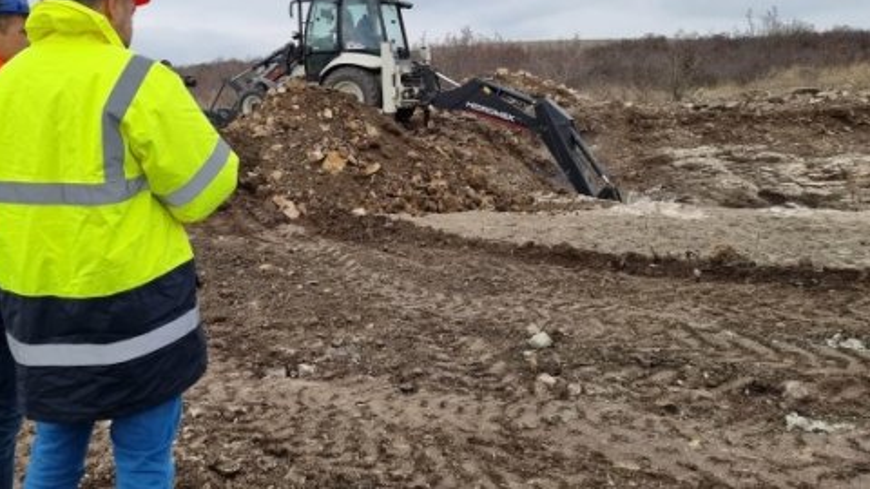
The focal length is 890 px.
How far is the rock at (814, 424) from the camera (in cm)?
398.0
